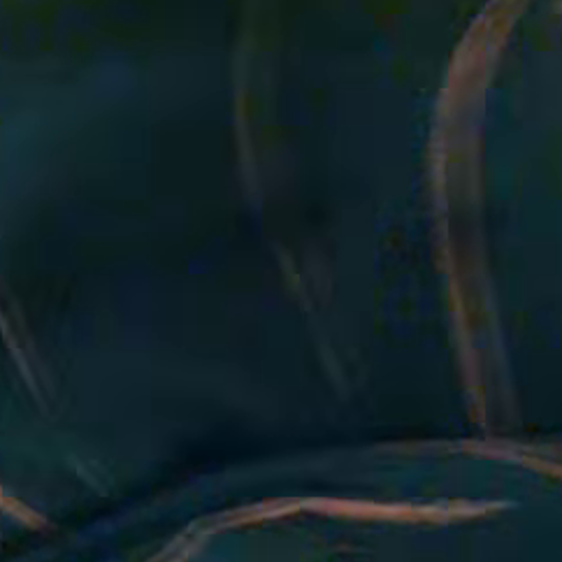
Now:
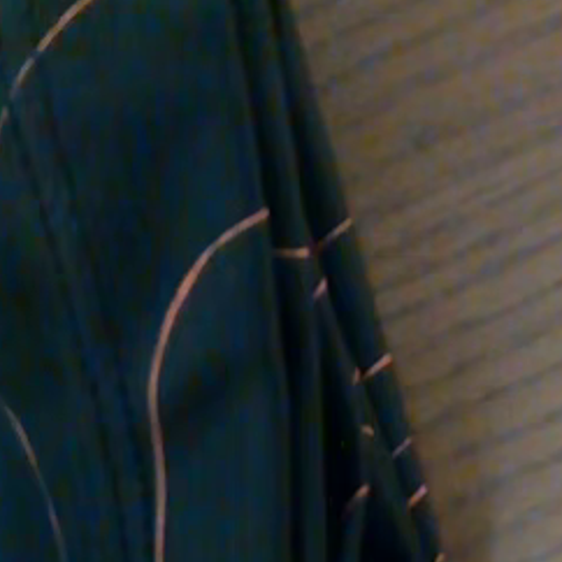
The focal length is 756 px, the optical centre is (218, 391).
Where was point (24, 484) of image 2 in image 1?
[263, 336]
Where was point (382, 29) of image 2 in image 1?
out of view
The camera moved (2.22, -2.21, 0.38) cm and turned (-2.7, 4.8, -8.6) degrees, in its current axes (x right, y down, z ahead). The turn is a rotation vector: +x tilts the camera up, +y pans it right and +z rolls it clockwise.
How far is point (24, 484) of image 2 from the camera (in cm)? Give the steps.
Match in image 1: (263, 336)
Lens distortion: small
With the camera's turn undone = (263, 336) rotated by (2.7, -4.8, 8.6) degrees = (210, 303)
Disparity in x = 210 - 24 = 186 px
Pixels from centre = 210 - 218 = -8 px
Depth = (focal length * move right - pixels from centre * move ahead) / disparity = (756 * 2.22 - (-8) * 0.38) / 186 = (1678.32 - (-3.04)) / 186 = 1681.36 / 186 = 9.0 cm
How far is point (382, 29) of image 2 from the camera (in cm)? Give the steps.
Match in image 1: out of view, so can't triangulate
Depth ≈ 7.5 cm
